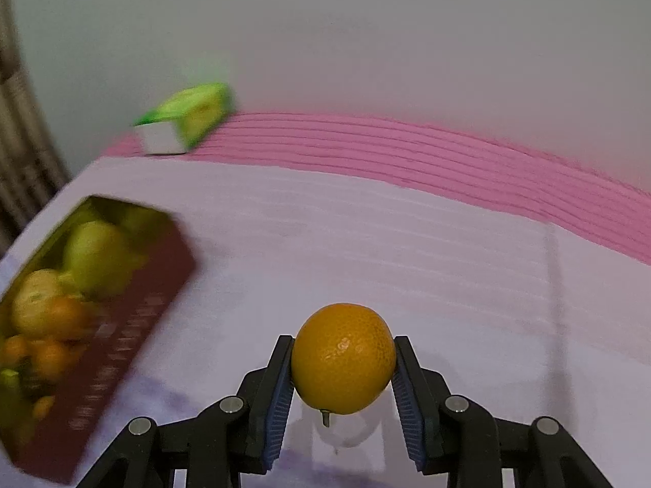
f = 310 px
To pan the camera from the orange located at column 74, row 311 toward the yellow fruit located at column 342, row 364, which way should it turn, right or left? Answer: right
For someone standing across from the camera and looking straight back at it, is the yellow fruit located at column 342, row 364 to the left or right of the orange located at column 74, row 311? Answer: left
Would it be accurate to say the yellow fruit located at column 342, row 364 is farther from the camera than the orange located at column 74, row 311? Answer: no
